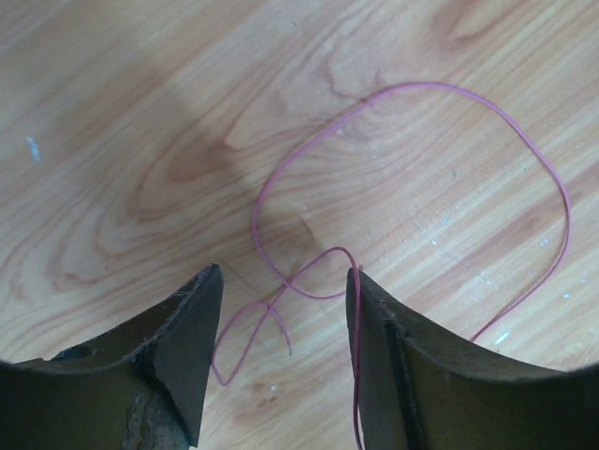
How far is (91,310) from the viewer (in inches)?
5.73

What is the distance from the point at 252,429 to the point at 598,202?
0.630 feet

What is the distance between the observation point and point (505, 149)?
6.39 inches

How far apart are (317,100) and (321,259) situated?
61 mm

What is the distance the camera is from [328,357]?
0.184m

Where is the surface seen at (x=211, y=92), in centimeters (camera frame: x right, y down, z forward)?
(-2.8, -4.2, 12.6)

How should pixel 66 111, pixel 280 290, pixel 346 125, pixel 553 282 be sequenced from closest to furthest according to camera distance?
1. pixel 66 111
2. pixel 346 125
3. pixel 280 290
4. pixel 553 282

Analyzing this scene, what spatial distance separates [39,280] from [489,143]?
0.569ft

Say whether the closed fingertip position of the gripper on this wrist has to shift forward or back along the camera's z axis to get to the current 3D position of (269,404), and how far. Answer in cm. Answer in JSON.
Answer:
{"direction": "forward", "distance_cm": 3.8}

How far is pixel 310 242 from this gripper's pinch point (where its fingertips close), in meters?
0.018

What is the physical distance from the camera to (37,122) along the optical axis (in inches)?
4.60

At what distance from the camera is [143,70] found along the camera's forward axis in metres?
0.119

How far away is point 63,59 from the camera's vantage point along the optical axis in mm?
112

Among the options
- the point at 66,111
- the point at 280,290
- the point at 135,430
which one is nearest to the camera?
the point at 135,430

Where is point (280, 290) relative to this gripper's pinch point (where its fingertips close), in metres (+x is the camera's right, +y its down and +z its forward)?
(-0.001, 0.007, 0.013)

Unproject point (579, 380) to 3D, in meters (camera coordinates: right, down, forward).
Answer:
(0.027, 0.015, 0.040)

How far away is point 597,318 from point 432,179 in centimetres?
14.3

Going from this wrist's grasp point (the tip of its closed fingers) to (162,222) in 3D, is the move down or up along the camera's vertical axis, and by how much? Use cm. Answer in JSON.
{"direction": "up", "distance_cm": 2.0}

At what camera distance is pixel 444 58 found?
14.1 centimetres

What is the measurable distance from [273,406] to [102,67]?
15.7 centimetres

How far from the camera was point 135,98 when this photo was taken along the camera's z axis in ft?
0.398

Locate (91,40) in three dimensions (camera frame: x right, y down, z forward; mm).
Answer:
(-59, -52, 112)

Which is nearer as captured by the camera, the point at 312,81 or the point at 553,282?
the point at 312,81

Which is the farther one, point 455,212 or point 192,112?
point 455,212

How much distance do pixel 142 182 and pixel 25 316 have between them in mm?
66

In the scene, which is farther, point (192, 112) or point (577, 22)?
point (577, 22)

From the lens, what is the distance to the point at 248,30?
0.122 meters
